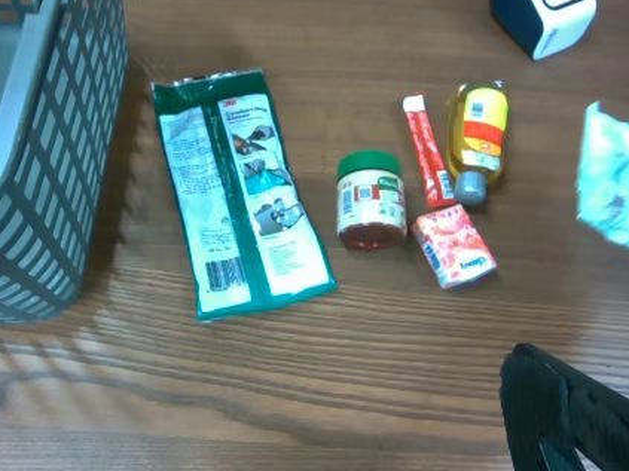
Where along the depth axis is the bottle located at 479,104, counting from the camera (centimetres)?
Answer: 54.2
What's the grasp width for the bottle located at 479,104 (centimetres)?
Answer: 5.4
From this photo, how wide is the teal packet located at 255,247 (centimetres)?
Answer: 12.3
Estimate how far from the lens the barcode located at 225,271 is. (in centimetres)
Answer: 47.5
